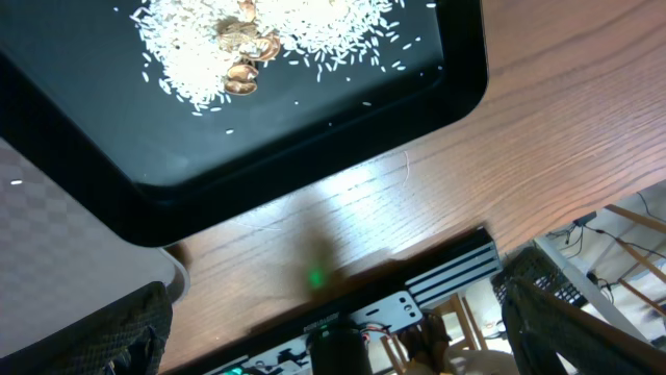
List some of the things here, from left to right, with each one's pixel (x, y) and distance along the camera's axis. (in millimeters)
1. gray placemat: [59, 265], 291 mm
2. black tray: [75, 100], 215 mm
3. brown nut shell: [235, 88], 226 mm
4. brown nut shell: [240, 73], 220 mm
5. wooden chair: [654, 224], 1460 mm

